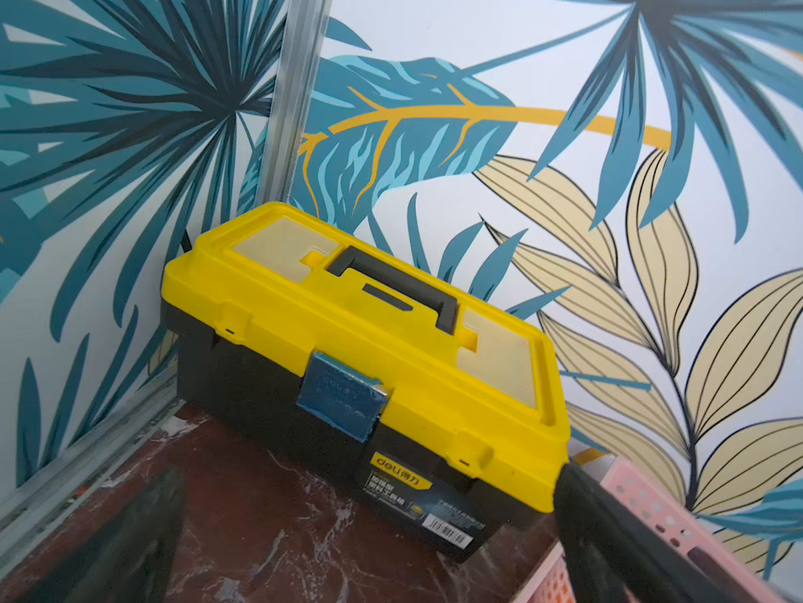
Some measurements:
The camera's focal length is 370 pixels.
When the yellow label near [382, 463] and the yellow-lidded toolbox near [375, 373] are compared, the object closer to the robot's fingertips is the yellow-lidded toolbox.
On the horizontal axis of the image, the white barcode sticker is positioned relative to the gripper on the right.
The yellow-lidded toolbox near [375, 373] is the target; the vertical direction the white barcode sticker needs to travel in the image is up.
